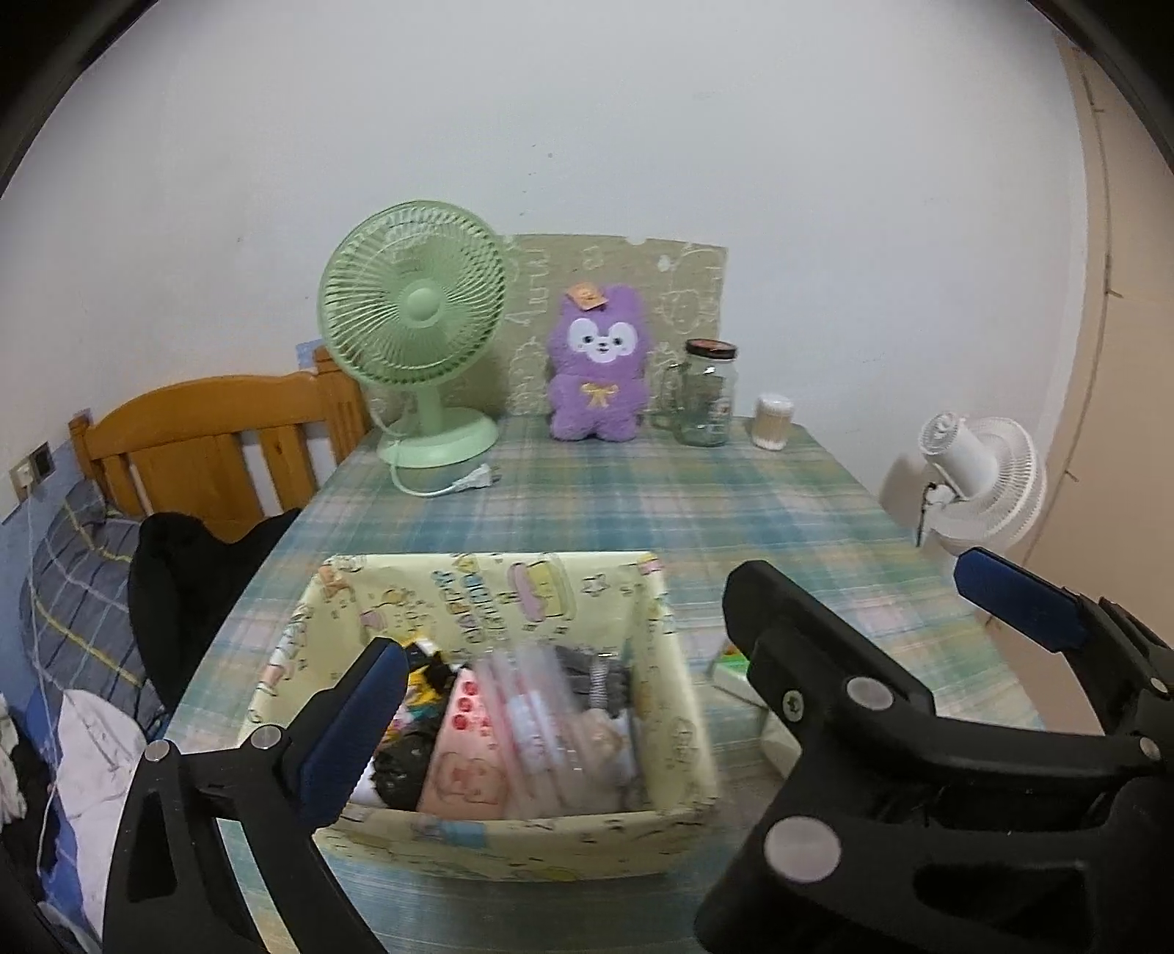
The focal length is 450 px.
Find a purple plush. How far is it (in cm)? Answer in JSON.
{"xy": [596, 392], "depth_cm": 57.2}
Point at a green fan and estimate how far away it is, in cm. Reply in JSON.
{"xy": [413, 289], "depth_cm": 39.0}
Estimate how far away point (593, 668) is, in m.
0.239
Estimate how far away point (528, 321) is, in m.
0.615
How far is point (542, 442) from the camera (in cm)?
60.2
